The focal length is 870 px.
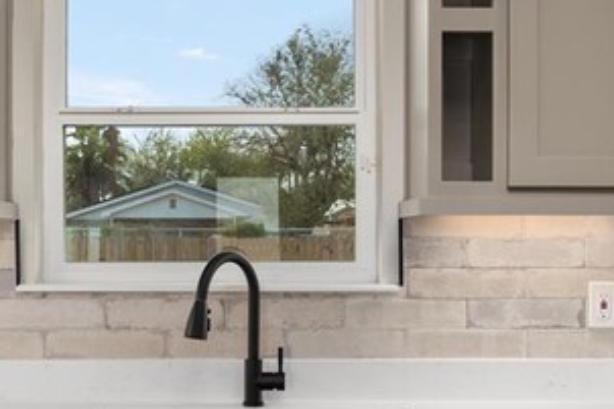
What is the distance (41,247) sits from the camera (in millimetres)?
2300

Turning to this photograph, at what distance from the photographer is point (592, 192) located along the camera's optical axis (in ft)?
6.47

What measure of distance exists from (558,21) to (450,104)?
1.12 ft

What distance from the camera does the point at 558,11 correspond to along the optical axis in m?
1.97

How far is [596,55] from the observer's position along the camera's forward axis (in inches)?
77.3

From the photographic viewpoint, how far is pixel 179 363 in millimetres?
2205

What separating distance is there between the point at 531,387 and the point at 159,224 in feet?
3.46

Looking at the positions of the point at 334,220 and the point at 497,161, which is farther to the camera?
the point at 334,220

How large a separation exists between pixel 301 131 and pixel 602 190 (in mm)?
799

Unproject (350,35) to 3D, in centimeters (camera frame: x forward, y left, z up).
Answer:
(241, -12, 46)

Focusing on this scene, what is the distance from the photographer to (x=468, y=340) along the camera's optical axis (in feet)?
7.46

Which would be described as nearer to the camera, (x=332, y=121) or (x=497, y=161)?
(x=497, y=161)

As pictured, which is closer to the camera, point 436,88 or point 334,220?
point 436,88

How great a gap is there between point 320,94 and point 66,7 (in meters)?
0.73

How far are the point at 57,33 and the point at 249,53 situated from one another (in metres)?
0.52

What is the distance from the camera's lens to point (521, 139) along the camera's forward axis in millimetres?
1952

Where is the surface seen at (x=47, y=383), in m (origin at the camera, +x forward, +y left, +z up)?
(2.19, 0.66, -0.46)

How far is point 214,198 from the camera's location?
2346 millimetres

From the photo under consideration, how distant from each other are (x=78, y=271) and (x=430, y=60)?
1.07 meters

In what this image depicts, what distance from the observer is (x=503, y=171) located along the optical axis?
6.41ft

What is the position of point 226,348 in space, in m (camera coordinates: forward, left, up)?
(2.22, 0.21, -0.37)
